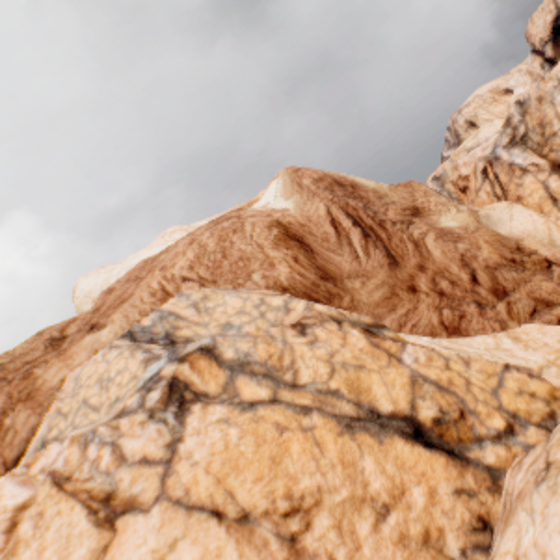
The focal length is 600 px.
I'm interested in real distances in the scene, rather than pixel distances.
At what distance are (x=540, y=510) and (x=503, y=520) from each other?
3.84ft

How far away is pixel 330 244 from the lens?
16.0m

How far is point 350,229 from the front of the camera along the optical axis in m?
16.1

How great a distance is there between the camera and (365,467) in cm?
858

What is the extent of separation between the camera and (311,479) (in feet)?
27.2

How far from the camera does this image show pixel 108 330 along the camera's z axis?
1539 centimetres

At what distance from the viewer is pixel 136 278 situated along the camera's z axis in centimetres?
1721

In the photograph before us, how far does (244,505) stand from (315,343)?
320cm

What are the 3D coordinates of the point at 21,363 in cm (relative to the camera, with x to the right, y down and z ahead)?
(-711, 220, 1930)

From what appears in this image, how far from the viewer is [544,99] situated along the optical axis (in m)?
38.6

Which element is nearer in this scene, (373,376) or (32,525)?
(32,525)

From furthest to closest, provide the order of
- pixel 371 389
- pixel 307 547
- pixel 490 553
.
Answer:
pixel 371 389
pixel 490 553
pixel 307 547

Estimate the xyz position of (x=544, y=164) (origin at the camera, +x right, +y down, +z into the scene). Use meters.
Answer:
(18.34, -7.96, 38.10)

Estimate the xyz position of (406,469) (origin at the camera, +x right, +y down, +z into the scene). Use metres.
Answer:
(1.87, 2.66, 8.71)

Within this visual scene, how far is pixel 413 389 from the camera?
9.87 meters

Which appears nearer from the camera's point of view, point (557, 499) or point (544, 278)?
point (557, 499)

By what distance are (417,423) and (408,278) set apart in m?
7.01

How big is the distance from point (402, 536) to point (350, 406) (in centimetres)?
199

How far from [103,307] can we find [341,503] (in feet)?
35.1

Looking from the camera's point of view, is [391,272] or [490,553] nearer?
[490,553]

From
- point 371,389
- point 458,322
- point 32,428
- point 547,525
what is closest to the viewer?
point 547,525

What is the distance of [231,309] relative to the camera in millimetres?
12125

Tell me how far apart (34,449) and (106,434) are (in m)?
2.34
